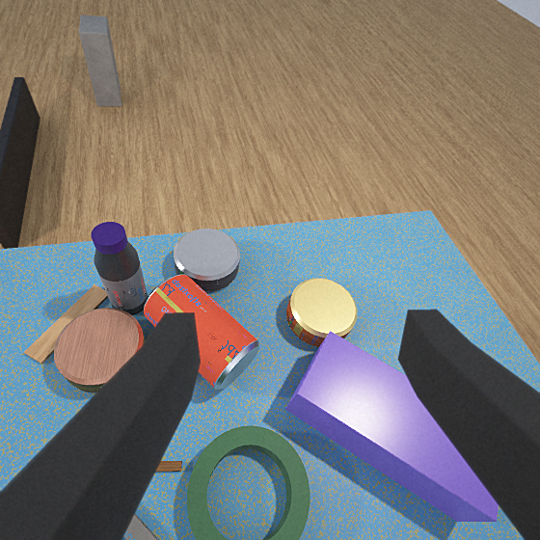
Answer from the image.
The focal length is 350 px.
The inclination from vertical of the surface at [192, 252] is 90°.
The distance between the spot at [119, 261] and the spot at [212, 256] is 127 mm.
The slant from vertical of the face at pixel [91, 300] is 90°.
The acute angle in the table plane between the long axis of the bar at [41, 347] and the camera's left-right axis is 63°.
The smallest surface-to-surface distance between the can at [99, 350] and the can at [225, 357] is 9 mm.
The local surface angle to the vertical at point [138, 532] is 90°.
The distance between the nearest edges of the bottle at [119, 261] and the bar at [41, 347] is 4 mm.
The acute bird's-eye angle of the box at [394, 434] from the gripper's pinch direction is 31°.
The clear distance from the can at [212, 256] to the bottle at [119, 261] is 43 mm.
